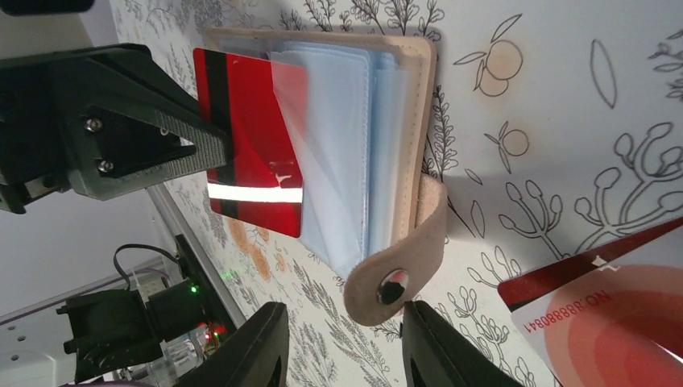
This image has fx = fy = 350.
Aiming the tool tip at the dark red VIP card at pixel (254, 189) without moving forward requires 2 inches to the left and 0 inches up.
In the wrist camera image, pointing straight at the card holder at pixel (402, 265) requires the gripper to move up.
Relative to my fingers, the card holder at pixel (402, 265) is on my right.
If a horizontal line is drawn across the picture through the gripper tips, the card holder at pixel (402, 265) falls above it.
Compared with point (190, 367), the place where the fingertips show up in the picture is higher.
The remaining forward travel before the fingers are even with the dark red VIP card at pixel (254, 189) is 3 inches.
